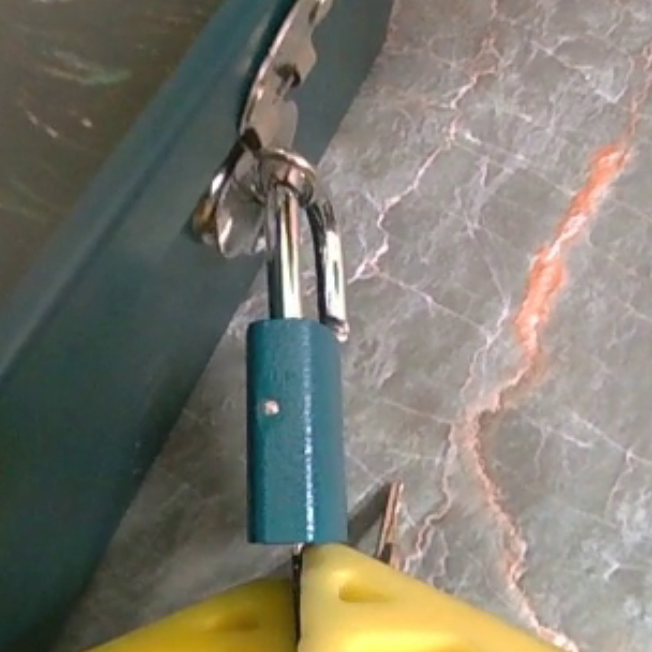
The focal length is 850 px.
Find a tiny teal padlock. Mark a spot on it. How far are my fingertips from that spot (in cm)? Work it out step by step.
Where the fingertips would meet: at (298, 599), depth: about 9.4 cm
Tiny teal padlock: at (294, 436), depth: about 9.1 cm
Ahead = object depth - fingertip depth = 9.1 - 9.4 = -0.3 cm
Right of the fingertips: about 0.0 cm
Down from the fingertips: about -1.9 cm
Distance = sqrt(ahead^2 + right^2 + down^2) = sqrt((-0.3)^2 + 0.0^2 + (-1.9)^2) = 1.9 cm
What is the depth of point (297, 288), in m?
0.095
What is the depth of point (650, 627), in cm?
12.3
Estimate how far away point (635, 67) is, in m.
0.184
